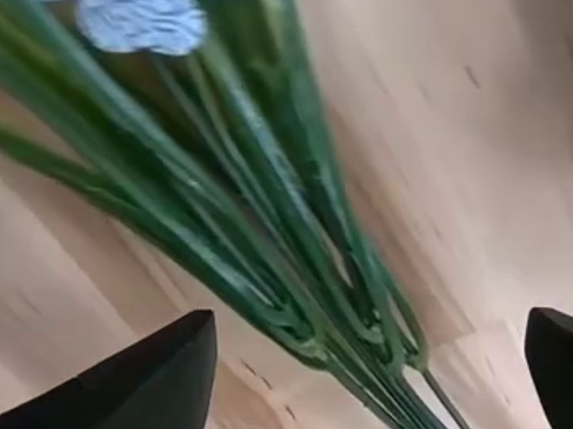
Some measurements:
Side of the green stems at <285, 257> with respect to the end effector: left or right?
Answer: The green stems at <285, 257>? left.
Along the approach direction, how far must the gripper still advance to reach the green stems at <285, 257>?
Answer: 2.1 cm along the approach axis.
